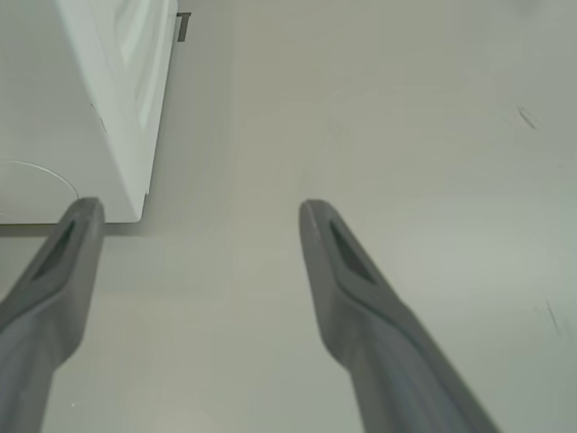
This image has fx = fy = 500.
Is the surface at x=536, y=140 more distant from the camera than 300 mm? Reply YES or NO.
YES

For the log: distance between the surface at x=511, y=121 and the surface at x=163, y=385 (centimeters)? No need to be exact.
Approximately 49 cm

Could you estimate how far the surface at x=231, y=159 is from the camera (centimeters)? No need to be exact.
Approximately 59 cm

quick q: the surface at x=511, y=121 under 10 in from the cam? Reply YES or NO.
NO

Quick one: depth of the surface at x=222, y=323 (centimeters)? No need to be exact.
Approximately 48 cm

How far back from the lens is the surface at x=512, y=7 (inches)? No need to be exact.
Approximately 31 in

